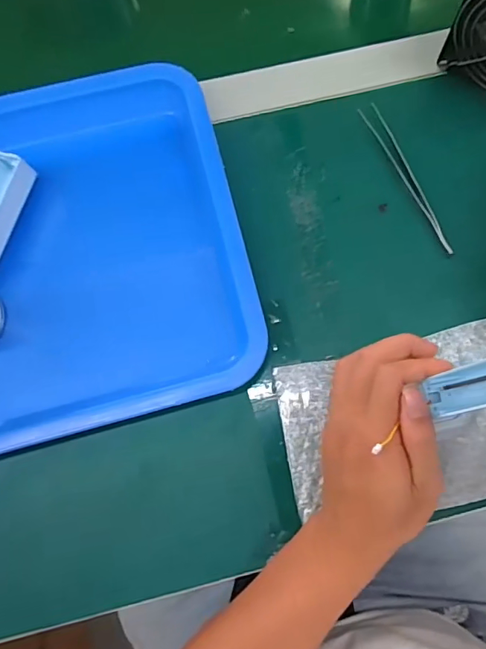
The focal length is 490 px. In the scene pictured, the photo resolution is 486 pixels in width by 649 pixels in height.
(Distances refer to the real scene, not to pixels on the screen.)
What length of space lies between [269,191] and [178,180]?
0.079 m

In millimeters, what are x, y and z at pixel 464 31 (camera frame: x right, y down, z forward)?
(172, -226, 359)

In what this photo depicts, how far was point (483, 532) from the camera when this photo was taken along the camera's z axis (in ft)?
1.551

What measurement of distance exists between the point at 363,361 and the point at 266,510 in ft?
0.447

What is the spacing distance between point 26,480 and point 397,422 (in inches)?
11.19

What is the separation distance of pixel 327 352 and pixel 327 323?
2.2 cm

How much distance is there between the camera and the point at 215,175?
1.217 ft

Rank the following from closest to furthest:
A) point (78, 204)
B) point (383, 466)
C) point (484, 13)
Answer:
point (383, 466), point (484, 13), point (78, 204)

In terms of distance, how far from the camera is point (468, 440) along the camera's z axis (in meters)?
0.337

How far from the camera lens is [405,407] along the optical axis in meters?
0.278

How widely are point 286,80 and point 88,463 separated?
1.186 feet

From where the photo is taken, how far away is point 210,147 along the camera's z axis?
37.5 centimetres

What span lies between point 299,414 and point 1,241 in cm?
26.0

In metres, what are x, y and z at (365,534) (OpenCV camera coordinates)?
(0.078, 0.131, 0.302)

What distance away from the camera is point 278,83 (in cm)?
43.2

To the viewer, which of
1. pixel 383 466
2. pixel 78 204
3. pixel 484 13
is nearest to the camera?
pixel 383 466

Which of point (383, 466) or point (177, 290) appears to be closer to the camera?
point (383, 466)

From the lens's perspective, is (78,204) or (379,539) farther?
(78,204)

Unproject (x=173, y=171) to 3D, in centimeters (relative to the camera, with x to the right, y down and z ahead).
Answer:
(-5.6, -12.8, 41.8)

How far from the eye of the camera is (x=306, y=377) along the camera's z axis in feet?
1.210

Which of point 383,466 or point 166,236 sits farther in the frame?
point 166,236

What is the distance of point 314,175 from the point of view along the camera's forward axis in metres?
0.399

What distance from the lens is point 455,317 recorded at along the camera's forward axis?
36.3cm
